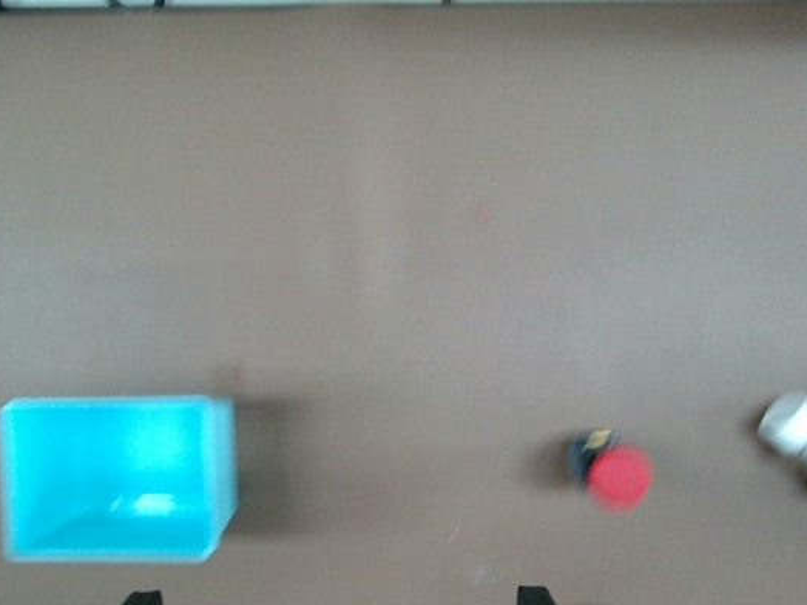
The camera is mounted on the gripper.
If you want to line up with the red button, is it a left or a right move? right
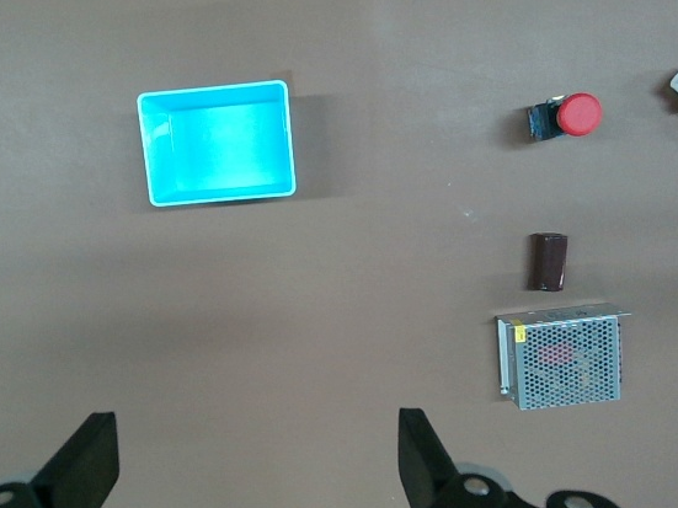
If you want to line up with the red button, is it a left or a right move? right
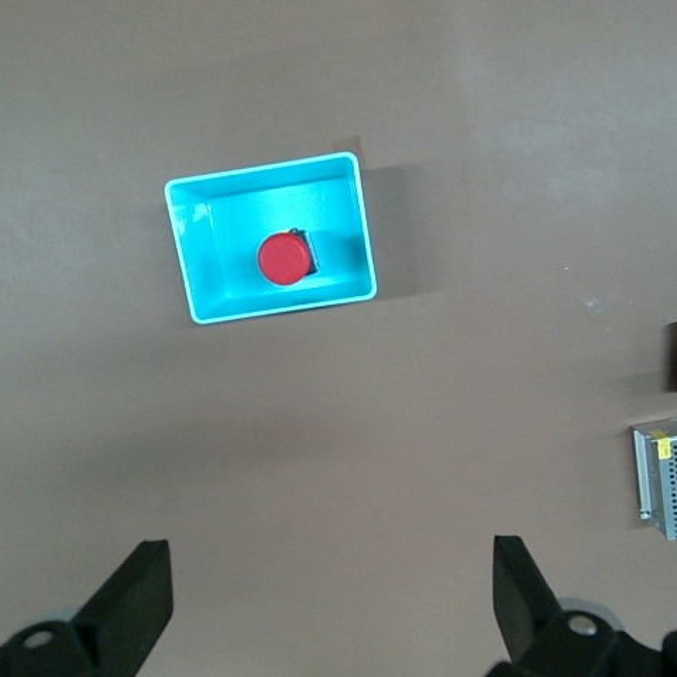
If you want to line up with the red button, is it a left or a right move? left
